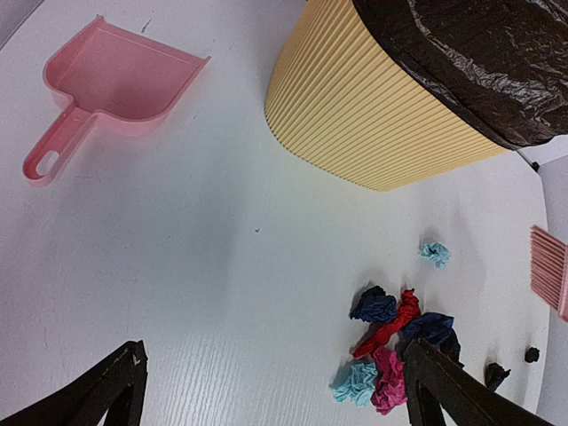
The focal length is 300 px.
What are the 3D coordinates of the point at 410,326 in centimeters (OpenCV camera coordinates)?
(14.9, 13.1, 29.4)

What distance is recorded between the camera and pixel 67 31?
0.794 ft

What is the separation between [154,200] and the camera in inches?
9.59

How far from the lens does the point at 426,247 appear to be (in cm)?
34.2

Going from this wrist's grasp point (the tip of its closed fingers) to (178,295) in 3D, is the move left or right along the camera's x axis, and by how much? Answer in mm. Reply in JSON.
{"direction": "left", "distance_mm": 79}

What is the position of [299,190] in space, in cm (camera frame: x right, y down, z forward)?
(2.4, -1.7, 29.9)

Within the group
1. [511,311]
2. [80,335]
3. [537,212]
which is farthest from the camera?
[537,212]

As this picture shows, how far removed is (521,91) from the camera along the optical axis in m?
0.125

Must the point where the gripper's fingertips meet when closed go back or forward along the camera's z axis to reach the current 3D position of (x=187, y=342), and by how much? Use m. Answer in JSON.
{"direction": "forward", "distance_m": 0.131}

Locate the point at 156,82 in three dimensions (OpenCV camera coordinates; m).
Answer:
(-0.118, -0.124, 0.268)

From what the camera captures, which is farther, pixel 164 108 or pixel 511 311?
pixel 511 311

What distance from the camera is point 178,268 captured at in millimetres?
237

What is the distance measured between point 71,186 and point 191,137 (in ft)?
0.391

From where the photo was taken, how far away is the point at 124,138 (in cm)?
24.5

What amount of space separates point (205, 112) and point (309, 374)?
0.891 ft

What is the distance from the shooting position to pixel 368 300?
281mm

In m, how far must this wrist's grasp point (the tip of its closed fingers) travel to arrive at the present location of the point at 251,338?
0.164

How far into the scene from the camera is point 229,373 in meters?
0.229

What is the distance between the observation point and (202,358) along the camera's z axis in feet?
0.737

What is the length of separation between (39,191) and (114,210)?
0.074m

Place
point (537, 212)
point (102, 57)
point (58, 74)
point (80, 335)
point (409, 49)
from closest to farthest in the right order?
point (409, 49) < point (80, 335) < point (58, 74) < point (102, 57) < point (537, 212)

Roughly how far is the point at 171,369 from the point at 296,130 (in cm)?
23.7

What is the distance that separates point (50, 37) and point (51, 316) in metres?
0.288

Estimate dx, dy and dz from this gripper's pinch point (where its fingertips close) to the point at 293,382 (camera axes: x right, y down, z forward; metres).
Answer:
(0.017, 0.109, 0.153)

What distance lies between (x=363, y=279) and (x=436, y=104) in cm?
19.5

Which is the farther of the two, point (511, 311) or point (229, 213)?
point (511, 311)

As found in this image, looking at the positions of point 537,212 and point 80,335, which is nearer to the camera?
point 80,335
